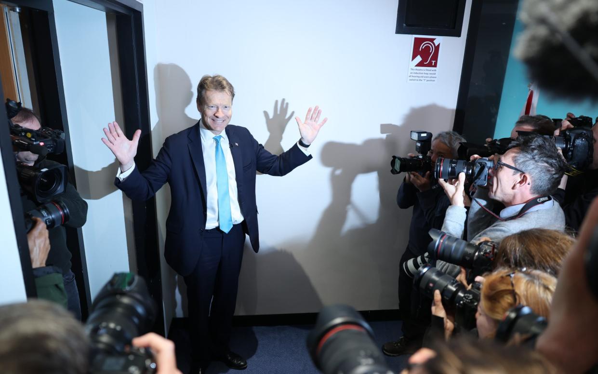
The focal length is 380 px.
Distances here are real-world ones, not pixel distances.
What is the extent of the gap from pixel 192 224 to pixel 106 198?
1.58 feet

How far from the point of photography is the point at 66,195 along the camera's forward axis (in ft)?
4.84

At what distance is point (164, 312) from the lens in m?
2.36

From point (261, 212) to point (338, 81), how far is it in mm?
945

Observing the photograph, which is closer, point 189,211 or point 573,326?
point 573,326

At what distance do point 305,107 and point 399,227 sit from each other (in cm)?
105

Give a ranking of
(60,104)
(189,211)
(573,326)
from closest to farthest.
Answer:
(573,326) → (60,104) → (189,211)

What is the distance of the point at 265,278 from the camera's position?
8.54 feet

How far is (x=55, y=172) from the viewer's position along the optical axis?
1316 millimetres

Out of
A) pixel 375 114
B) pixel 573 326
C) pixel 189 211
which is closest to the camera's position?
pixel 573 326

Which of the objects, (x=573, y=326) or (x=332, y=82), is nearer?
(x=573, y=326)

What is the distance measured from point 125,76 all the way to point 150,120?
24 centimetres

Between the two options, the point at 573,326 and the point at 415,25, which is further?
the point at 415,25

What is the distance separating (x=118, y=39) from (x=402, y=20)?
1.52 meters

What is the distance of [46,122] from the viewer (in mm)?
1650

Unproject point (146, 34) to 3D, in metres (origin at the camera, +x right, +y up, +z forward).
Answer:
(-0.76, 0.76, 1.89)

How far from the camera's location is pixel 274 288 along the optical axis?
2635 millimetres

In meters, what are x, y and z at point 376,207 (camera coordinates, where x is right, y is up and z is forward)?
(0.52, -0.14, 2.56)

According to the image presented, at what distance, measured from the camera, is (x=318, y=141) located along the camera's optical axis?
92.4 inches

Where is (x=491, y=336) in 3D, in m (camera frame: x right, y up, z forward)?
(0.49, -0.38, 0.97)

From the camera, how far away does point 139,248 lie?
83.9 inches

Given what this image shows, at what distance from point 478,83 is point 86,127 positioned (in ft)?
7.44

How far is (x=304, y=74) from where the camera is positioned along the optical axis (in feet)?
7.27
